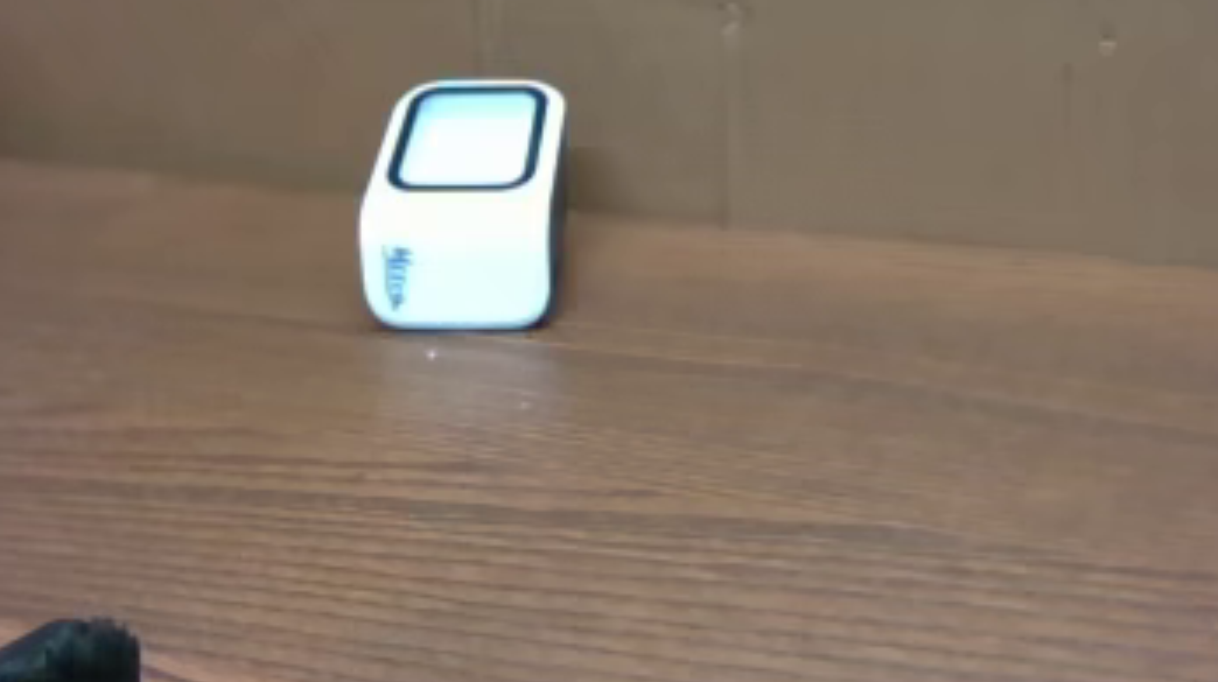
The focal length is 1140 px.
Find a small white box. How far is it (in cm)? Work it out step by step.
Position in the image: (467, 173)
Endpoints: (365, 204), (561, 204)
Span in the image = 561 - 365 = 196 px
Physical span ≈ 9.2 cm
Distance = focal length · physical span / span in the image = 1140 · 9.2 / 196 = 53.5 cm
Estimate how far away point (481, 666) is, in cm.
34.8
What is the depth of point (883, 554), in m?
0.392
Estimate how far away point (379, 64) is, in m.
0.687
